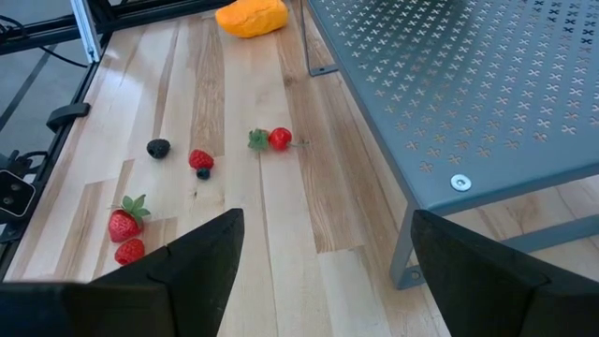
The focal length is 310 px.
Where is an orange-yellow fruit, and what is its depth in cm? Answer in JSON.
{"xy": [250, 18], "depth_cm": 48.2}
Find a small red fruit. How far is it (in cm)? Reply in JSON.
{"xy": [125, 223], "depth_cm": 29.8}
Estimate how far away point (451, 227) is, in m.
0.09
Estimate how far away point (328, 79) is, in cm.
42.4
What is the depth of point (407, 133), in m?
0.17
